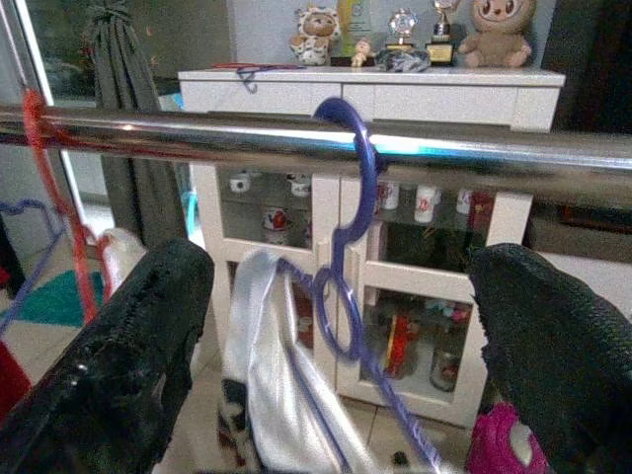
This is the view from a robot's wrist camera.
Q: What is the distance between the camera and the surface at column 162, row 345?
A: 7.0 centimeters
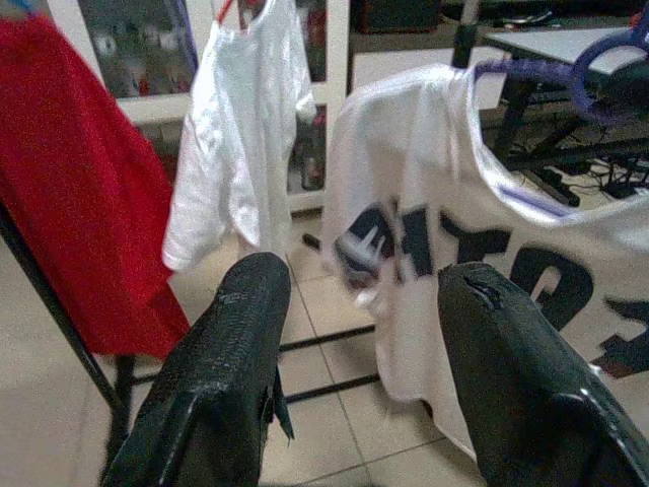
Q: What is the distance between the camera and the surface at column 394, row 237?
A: 52.4 centimeters
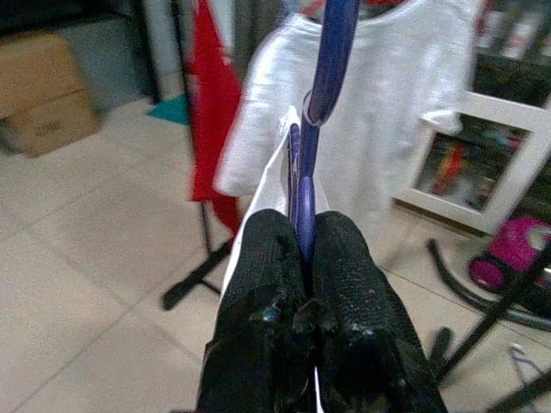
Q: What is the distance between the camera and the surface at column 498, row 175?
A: 110.9 centimeters
